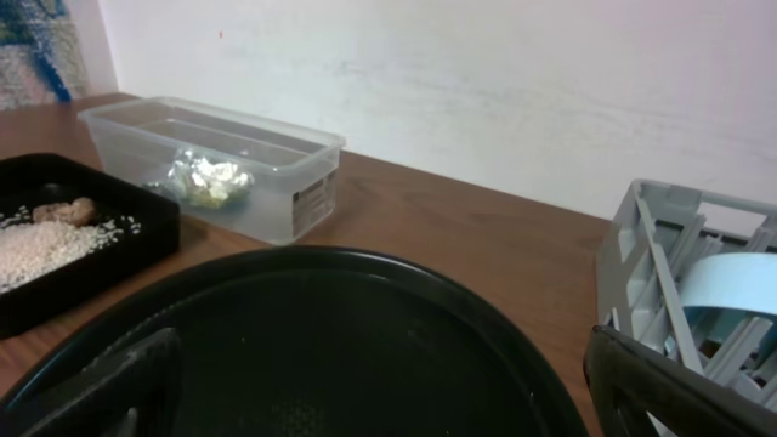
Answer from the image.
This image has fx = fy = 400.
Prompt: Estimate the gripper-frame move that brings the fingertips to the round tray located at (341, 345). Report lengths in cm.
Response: It's 3.6 centimetres left, 15.7 centimetres down and 17.5 centimetres forward.

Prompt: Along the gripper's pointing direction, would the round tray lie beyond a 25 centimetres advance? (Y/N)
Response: N

